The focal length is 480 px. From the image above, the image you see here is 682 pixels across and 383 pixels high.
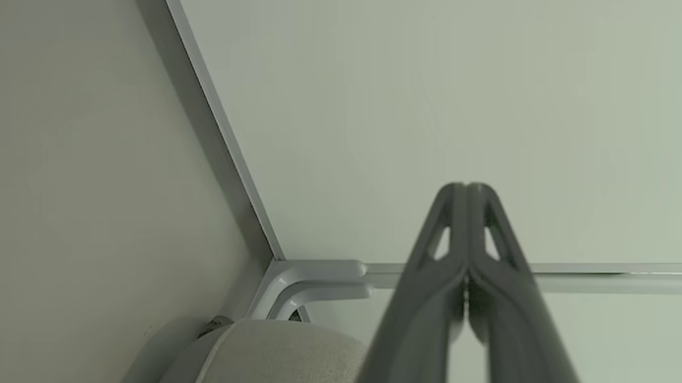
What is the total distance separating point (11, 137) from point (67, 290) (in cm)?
19.0

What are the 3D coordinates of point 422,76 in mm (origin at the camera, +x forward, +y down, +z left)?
(711, -173, -120)

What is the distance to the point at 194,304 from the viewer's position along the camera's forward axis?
0.883m

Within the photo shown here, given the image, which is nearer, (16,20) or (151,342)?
(16,20)

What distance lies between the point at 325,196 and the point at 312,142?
0.353ft

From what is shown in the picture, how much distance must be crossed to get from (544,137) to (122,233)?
2.063ft

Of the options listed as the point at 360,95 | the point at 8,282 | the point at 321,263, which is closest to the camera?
the point at 8,282

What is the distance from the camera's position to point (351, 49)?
2.377ft

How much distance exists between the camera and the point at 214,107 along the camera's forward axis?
2.789ft

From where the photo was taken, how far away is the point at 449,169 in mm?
764

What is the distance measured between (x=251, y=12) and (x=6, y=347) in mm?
509

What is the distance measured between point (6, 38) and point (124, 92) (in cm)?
17.6

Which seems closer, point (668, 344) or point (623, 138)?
point (623, 138)

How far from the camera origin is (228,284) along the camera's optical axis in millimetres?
981

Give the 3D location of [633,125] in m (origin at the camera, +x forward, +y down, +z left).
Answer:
(0.631, -0.100, -0.422)

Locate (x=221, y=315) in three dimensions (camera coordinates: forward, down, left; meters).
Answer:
(0.941, 0.229, 0.214)

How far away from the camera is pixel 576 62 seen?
2.023 ft

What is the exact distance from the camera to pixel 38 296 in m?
0.625

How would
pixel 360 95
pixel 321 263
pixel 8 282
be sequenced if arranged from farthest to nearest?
pixel 321 263
pixel 360 95
pixel 8 282

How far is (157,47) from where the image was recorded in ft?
2.805

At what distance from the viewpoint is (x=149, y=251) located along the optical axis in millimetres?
798

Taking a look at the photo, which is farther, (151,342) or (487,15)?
(151,342)

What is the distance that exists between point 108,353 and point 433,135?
21.55 inches
